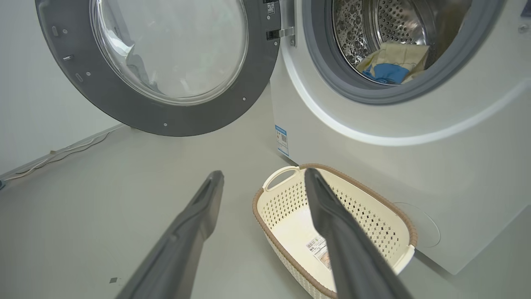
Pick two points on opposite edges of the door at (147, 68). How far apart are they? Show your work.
True size: about 41.3 cm
Opposite edges: (60, 68), (273, 68)
Size in the image = 273 - 60 = 213 px
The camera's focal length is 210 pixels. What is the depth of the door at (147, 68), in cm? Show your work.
Depth = focal length * true size / size in the image = 210 * 41.3 / 213 = 40.7 cm
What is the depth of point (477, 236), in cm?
30.7
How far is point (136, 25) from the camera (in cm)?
35.0
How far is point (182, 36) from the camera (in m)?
0.382
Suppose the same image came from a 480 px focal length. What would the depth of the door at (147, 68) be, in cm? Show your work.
Depth = focal length * true size / size in the image = 480 * 41.3 / 213 = 93.1 cm
